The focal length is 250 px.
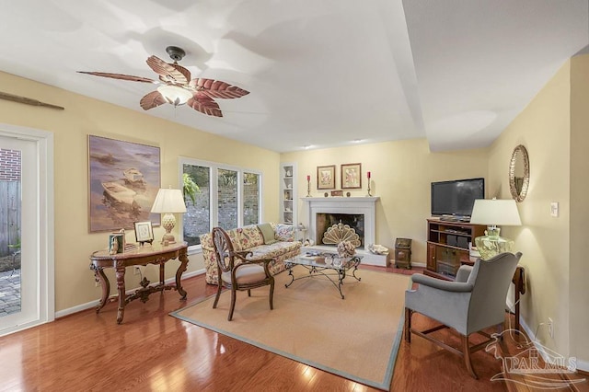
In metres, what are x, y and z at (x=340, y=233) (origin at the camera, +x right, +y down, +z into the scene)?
(1.08, 0.89, 5.86)

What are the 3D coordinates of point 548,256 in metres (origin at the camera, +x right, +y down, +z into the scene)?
(2.20, 0.52, 2.13)

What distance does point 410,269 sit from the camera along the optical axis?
477cm

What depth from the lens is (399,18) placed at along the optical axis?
167cm

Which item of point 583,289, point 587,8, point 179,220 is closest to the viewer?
point 587,8

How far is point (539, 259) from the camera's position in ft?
7.54

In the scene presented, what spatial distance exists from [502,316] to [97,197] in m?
4.56

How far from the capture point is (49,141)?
2.75 meters

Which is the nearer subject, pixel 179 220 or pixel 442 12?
pixel 442 12

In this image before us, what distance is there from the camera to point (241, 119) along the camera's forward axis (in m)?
3.88

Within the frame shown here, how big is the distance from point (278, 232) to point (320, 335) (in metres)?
2.92

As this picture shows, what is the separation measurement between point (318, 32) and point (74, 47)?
2.04 metres

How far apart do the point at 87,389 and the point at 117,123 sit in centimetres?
300

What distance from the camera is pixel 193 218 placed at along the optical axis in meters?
4.47

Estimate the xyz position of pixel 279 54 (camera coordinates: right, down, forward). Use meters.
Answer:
(-0.13, -1.23, 2.14)

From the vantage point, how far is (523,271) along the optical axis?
7.97ft

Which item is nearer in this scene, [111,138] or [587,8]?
[587,8]

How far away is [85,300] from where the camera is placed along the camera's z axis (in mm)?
3025

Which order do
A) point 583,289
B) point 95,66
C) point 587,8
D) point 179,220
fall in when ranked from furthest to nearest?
point 179,220, point 95,66, point 583,289, point 587,8

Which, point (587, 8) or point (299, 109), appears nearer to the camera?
point (587, 8)

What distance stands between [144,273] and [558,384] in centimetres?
452

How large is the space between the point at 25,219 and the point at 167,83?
230 centimetres

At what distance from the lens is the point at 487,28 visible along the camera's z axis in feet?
4.79
